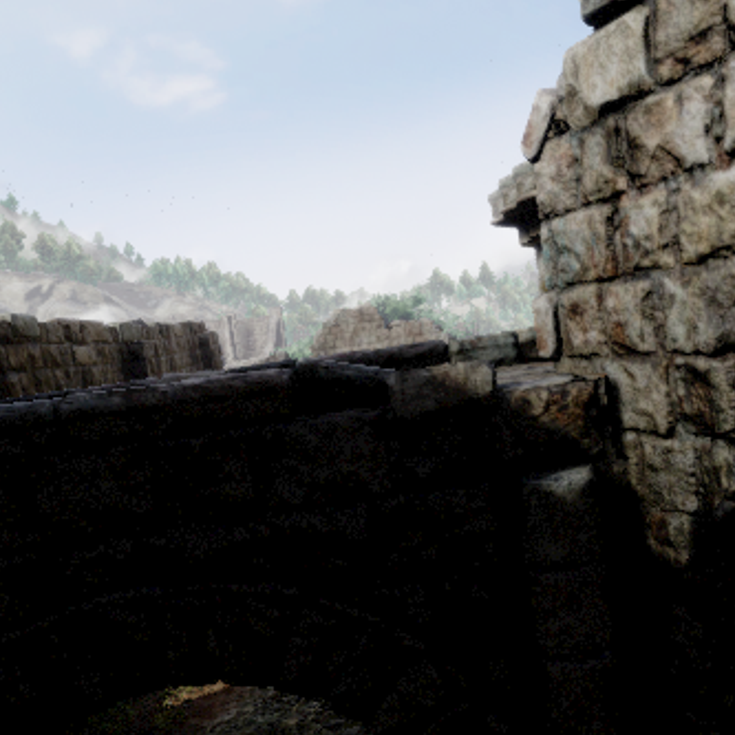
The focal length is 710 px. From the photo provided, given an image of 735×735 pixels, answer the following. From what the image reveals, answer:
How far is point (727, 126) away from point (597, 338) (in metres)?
1.32

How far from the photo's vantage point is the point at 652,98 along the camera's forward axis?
11.0 ft

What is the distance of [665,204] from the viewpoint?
131 inches

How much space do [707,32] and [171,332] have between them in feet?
56.1

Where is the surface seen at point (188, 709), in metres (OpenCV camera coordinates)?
(-2.87, 5.62, 11.49)

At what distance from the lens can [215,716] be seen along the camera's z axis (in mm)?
11031

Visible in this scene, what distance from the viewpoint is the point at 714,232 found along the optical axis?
3.09m

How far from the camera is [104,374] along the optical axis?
14.4 metres

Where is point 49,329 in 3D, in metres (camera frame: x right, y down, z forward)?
(-5.19, -0.55, 12.56)

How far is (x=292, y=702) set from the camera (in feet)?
35.7

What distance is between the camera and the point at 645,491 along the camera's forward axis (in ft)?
12.1

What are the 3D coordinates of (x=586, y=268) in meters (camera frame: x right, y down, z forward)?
(1.25, -0.55, 3.95)

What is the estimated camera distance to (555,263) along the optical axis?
13.8ft

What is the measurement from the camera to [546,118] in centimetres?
407
